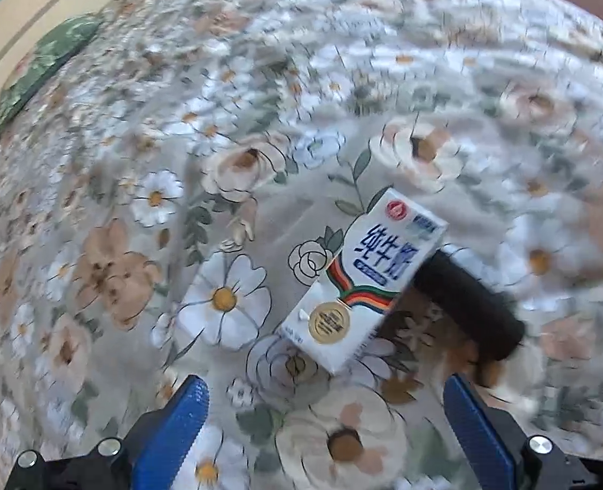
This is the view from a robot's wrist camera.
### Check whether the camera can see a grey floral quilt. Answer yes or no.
Yes.

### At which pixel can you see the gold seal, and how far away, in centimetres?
(330, 323), 19.6 centimetres

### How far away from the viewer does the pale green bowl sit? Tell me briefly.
I can't see the pale green bowl here.

